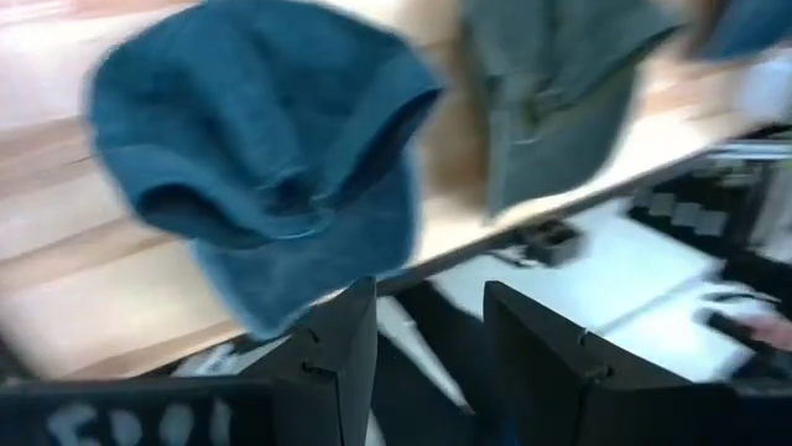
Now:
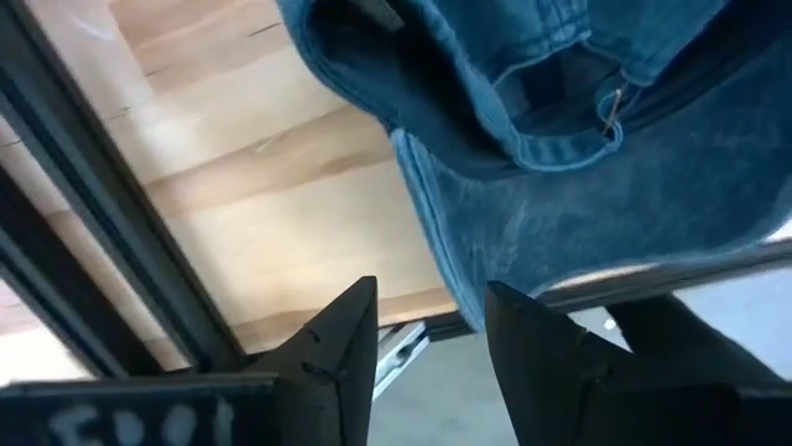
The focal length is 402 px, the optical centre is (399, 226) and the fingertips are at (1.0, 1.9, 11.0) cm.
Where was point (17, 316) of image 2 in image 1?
out of view
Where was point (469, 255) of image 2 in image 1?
[247, 296]
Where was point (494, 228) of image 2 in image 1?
[263, 276]
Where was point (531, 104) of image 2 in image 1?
[277, 198]
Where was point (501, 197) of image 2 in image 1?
[264, 256]
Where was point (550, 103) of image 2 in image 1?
[288, 198]
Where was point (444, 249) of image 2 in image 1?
[227, 295]
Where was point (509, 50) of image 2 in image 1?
[255, 180]
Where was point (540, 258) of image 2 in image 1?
[300, 287]
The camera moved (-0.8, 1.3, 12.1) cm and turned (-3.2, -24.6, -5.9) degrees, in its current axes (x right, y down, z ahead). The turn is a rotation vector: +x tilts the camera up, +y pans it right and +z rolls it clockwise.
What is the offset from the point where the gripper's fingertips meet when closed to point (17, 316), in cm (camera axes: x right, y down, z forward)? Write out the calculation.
Same point in image 1: out of view, so can't triangulate
Estimated depth ≈ 21.5 cm
Right of the camera ≈ -20.7 cm
Down from the camera ≈ 4.9 cm
Offset = (right, down, depth) - fingertips = (-20.7, 4.9, 21.5) - (1.0, 1.9, 11.0) = (-21.7, 3.0, 10.5) cm
Would the fingertips close on that exact spot? no
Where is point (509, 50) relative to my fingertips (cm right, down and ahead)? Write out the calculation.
Same point in image 1: (255, 180)
Lens distortion: small
Corrected for the turn = (255, 180) rotated by (3.2, 24.6, 5.9) degrees = (439, 155)
Shift in y = 155 - 50 = 105 px
Pixels from centre = 155 - 226 = -71 px
Depth = (focal length * move down - pixels from centre * move ahead) / shift = (402 * 1.3 - (-71) * 12.1) / 105 = (522.6 - (-859.1)) / 105 = 1381.7 / 105 = 13.2 cm
Right of the camera = (x - centre x) * depth / focal length = (509 - 399) * 13.2 / 402 = 3.6 cm
Down from the camera = (y - centre y) * depth / focal length = (50 - 226) * 13.2 / 402 = -5.8 cm
Offset = (right, down, depth) - fingertips = (3.6, -5.8, 13.2) - (1.0, 1.9, 11.0) = (2.6, -7.7, 2.2) cm
Would the fingertips close on that exact spot? no
